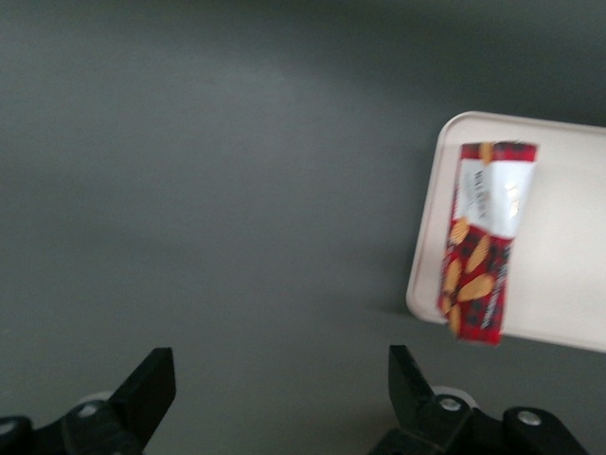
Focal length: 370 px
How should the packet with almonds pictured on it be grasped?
It should be gripped gently across its narrow width so that the contents are not crushed.
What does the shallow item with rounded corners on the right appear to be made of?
Smooth, rigid plastic
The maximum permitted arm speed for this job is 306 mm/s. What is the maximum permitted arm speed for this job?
The maximum permitted arm speed is 306 mm/s.
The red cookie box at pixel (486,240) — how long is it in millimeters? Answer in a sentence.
The maximum extent of the red cookie box at pixel (486,240) is roughly 205 mm.
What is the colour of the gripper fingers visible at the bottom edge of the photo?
The gripper fingers are black.
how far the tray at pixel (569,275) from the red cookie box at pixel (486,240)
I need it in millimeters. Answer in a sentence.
From the tray at pixel (569,275) to the red cookie box at pixel (486,240) it is 180 mm.
